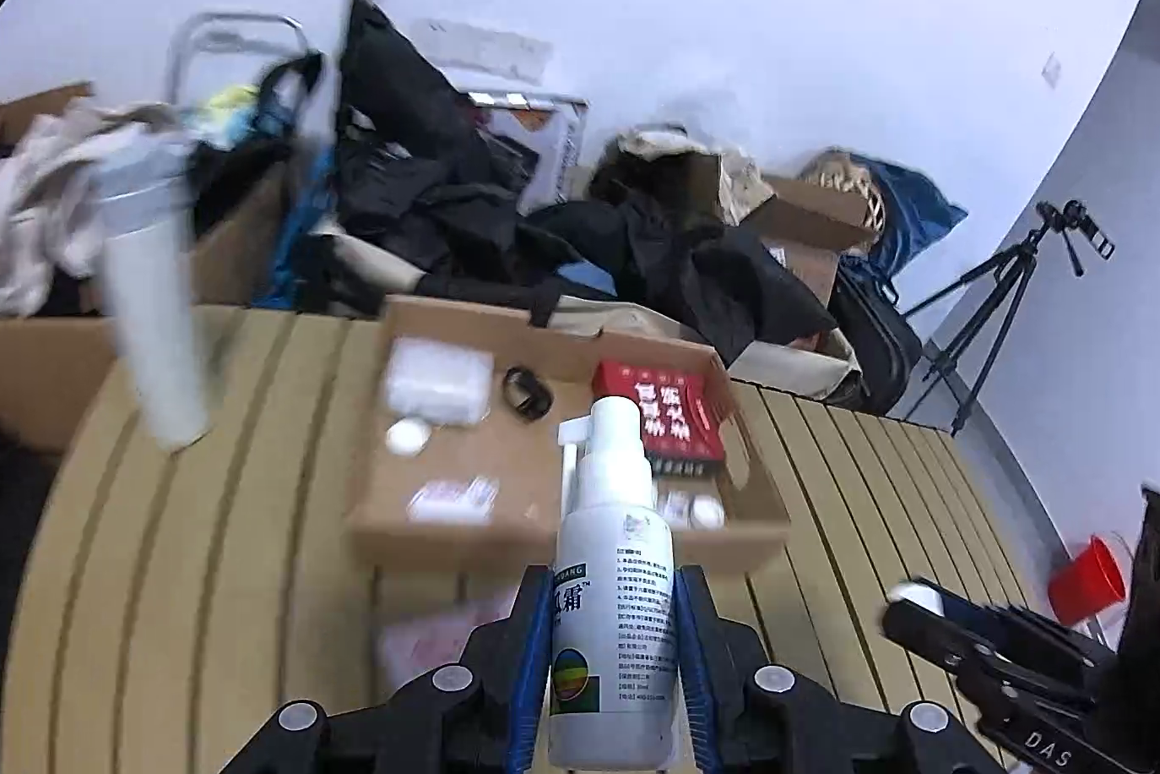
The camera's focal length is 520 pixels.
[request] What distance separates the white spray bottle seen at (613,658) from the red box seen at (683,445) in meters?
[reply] 0.350
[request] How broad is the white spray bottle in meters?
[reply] 0.025
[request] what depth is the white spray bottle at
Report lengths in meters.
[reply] 0.096
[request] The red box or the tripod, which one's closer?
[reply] red box
